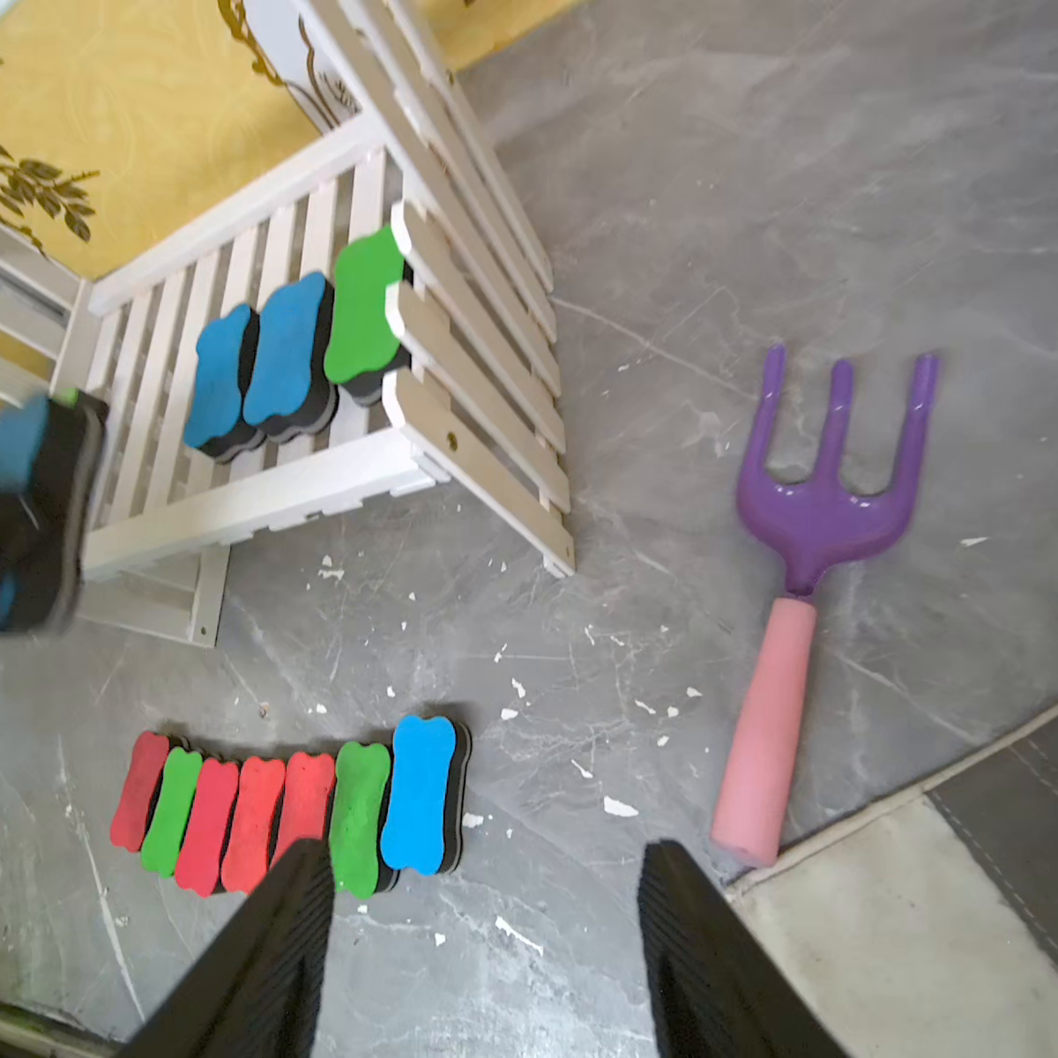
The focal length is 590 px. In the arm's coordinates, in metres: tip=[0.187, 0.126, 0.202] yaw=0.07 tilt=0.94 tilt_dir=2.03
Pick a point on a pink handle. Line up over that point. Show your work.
Pink handle: pixel (770, 721)
Where the gripper would land: (691, 822)
Offset right in the image: about 0.039 m
Offset up in the image: about 0.037 m
Image right, in the arm's axes = (cos(yaw), sin(yaw)) = (cos(0.07), sin(0.07)) = (0.998, 0.070)
Image up, in the arm's axes = (-sin(yaw), cos(yaw)) = (-0.070, 0.998)
Move = offset right * image right + offset up * image up = 0.039 * (0.998, 0.070) + 0.037 * (-0.070, 0.998) = (0.036, 0.040) m
Target = tip + move = (0.187, 0.126) + (0.036, 0.040) = (0.223, 0.166) m
Length of the move = sqrt(0.036^2 + 0.040^2) = 0.054 m
Lined up already (within 0.02 m)? 0.054 >= 0.02, so no
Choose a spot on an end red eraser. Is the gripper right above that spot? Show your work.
End red eraser: pixel (152, 743)
Where the gripper would land: (691, 822)
Offset right in the image: about -0.352 m
Offset up in the image: about 0.038 m
Image right, in the arm's axes = (cos(yaw), sin(yaw)) = (cos(0.07), sin(0.07)) = (0.998, 0.070)
Image up, in the arm's axes = (-sin(yaw), cos(yaw)) = (-0.070, 0.998)
Move = offset right * image right + offset up * image up = -0.352 * (0.998, 0.070) + 0.038 * (-0.070, 0.998) = (-0.354, 0.013) m
Target = tip + move = (0.187, 0.126) + (-0.354, 0.013) = (-0.167, 0.139) m
Length of the move = sqrt((-0.354)^2 + 0.013^2) = 0.354 m
Lined up (within 0.02 m)? 0.354 >= 0.02, so no
